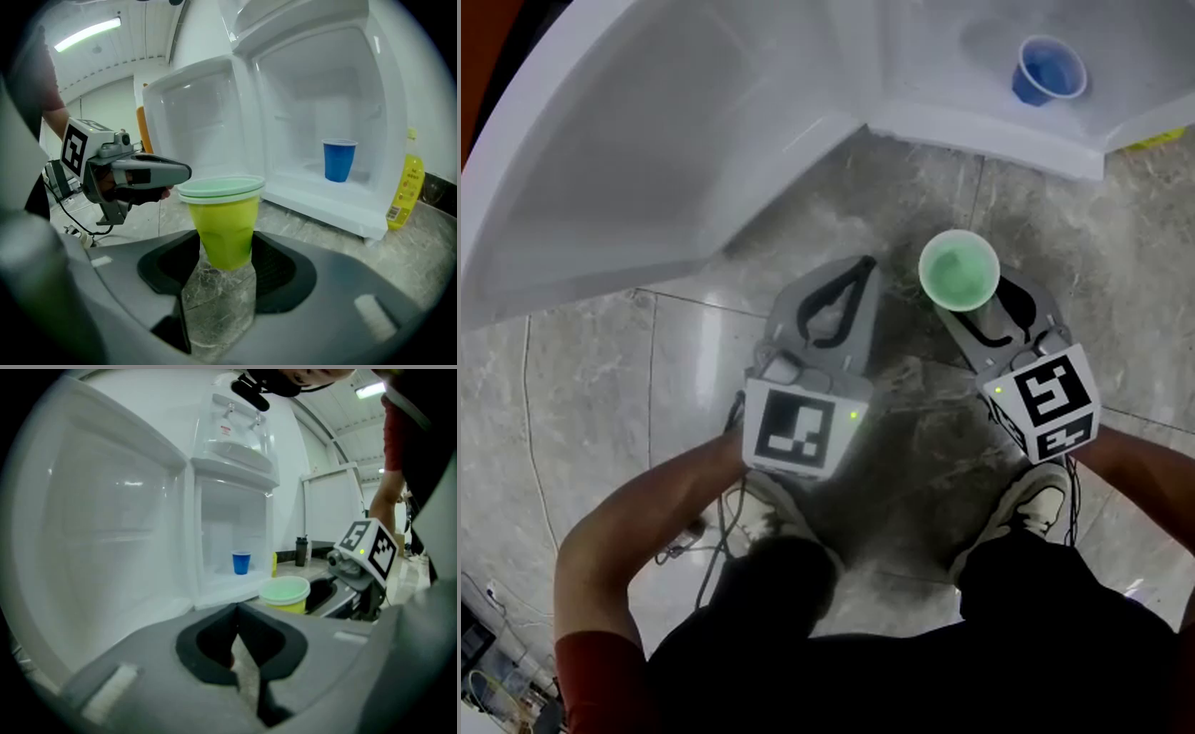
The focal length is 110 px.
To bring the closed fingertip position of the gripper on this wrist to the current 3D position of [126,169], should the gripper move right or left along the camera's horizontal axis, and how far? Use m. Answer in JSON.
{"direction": "left", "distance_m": 0.118}

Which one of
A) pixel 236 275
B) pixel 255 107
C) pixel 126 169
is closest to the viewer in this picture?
pixel 126 169

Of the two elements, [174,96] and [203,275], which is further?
[174,96]

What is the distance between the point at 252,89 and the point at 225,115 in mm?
95

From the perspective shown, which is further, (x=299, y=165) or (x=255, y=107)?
(x=299, y=165)

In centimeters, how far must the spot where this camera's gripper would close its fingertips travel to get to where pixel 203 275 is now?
11.2

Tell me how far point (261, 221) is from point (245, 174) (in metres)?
0.13

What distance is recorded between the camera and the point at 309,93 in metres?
0.23

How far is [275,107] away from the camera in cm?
23.6

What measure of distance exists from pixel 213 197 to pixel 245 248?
58mm

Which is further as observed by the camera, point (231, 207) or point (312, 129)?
point (312, 129)

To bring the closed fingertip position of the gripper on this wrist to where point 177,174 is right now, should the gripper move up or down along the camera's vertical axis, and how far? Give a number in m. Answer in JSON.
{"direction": "up", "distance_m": 0.059}

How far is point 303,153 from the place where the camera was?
30.6 cm

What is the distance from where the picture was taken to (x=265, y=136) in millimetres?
243

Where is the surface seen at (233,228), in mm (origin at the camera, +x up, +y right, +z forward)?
(-34, 5, 72)

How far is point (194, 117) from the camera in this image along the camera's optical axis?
0.28 meters

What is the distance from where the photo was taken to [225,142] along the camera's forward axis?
294 mm

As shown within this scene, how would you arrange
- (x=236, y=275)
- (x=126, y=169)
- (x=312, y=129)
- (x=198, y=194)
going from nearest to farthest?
(x=198, y=194) → (x=126, y=169) → (x=236, y=275) → (x=312, y=129)

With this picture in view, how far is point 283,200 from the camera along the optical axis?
0.22 meters

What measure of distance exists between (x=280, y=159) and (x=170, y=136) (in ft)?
1.08

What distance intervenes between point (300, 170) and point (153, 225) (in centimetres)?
43.5

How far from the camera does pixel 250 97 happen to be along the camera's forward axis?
0.700 feet

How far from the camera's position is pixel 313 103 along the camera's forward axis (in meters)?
0.23

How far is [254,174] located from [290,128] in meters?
0.19

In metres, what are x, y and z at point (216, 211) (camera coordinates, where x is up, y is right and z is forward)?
(-0.021, -0.006, 0.067)

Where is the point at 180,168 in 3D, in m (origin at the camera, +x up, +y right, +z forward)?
(0.015, -0.064, 0.143)

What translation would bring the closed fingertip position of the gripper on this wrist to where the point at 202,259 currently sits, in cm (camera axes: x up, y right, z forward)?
(-9.2, -3.6, 5.8)
